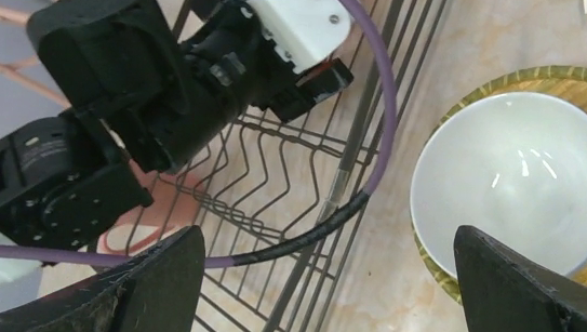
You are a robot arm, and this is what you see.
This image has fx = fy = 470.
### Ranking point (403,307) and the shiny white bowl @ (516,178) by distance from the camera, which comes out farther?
point (403,307)

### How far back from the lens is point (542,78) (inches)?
12.1 inches

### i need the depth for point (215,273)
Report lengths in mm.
514 millimeters

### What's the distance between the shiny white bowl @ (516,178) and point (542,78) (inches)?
2.9 inches

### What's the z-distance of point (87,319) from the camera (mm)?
82 millimeters

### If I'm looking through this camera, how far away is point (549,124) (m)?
0.265 meters

